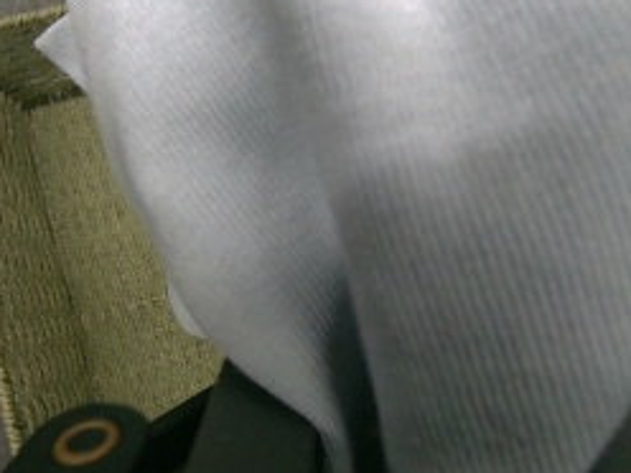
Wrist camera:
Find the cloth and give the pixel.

<449, 164>

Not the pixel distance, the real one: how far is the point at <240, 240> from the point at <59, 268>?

41.3 cm

